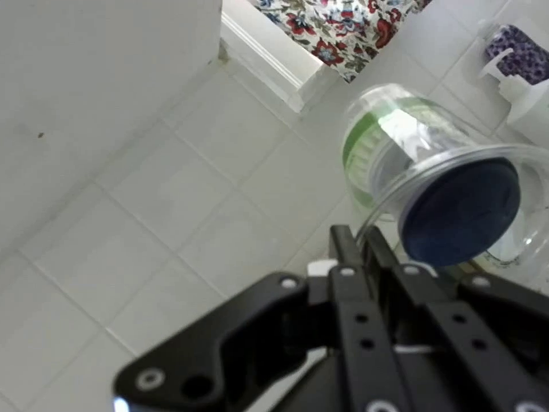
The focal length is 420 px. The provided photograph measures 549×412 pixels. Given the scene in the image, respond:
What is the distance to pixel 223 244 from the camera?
516 mm

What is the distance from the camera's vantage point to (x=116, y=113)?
43.5cm

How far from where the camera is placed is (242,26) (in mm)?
575

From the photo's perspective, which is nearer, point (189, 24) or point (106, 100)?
point (106, 100)

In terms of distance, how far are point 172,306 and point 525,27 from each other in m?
0.717

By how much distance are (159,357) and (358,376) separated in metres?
0.043

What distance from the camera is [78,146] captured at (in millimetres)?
420

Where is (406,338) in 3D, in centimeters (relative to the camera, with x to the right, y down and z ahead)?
(3.7, 3.7, 11.6)

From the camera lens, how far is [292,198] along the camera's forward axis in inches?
21.52

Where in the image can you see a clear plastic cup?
(420,142)

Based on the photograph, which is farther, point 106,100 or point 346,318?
point 106,100

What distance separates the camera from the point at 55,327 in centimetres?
46.0

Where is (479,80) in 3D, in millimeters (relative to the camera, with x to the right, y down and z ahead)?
(322, -197, 654)

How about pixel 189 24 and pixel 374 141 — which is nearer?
pixel 374 141

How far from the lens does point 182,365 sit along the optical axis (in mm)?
89

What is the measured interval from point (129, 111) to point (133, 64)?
0.072 m

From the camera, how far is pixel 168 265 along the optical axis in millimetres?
498

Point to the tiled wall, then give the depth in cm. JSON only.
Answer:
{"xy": [165, 217], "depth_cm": 51.0}

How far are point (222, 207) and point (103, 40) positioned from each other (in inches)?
9.57
